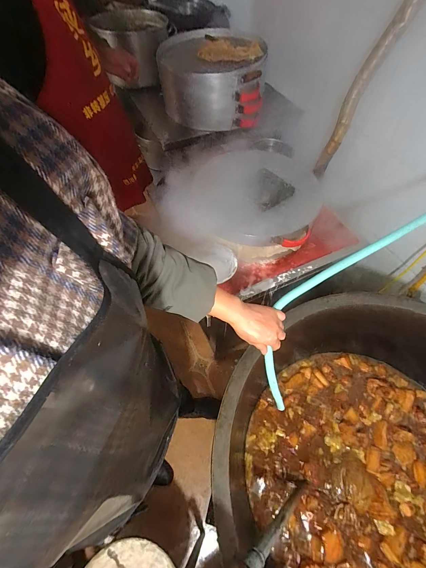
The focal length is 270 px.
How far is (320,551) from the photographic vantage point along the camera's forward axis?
0.620 meters

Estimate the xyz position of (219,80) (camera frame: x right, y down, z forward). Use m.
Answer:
(0.026, -0.796, 1.050)

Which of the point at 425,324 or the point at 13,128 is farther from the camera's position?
the point at 425,324

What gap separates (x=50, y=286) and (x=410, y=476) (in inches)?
37.23

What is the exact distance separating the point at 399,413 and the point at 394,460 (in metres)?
0.129

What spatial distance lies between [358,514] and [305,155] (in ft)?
4.127

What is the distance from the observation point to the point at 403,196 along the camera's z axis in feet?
3.497

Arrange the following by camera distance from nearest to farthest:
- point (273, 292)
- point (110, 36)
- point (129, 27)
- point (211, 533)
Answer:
point (273, 292)
point (211, 533)
point (110, 36)
point (129, 27)

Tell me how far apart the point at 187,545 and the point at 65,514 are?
46.47 inches

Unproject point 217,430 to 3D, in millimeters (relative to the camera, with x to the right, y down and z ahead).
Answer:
(10, 294, 542)

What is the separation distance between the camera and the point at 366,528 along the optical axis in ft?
2.114

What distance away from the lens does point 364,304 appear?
723 millimetres

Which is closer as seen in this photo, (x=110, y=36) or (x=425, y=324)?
(x=425, y=324)

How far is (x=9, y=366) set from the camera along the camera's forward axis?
172 millimetres

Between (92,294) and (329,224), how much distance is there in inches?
36.00

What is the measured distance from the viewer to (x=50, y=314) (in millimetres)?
202

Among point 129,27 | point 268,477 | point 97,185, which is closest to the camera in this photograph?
point 97,185

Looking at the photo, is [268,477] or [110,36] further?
[110,36]

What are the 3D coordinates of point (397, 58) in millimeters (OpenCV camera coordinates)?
(548, -670, 797)

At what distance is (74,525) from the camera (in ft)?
0.697

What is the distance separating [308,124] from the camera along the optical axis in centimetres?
116.2

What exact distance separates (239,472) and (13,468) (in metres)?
0.691

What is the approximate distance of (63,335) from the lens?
20.8cm
